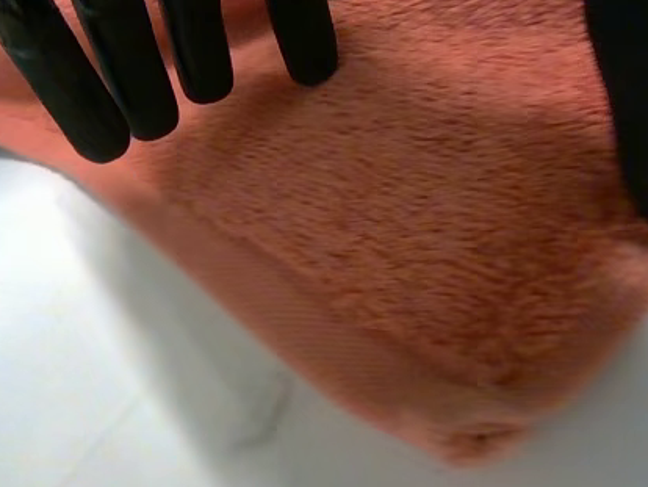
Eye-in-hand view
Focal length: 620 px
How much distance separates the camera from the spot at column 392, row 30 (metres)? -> Maybe 0.146 m.
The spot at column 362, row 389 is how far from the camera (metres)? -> 0.099 m from the camera.
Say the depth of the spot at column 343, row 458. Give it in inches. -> That's 3.9 in.
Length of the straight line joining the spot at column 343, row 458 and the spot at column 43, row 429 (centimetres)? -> Approximately 7.7 cm.
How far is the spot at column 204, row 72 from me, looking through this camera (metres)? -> The spot at column 204, row 72 sits about 0.141 m away.
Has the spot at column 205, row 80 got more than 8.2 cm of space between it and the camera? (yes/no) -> Yes.
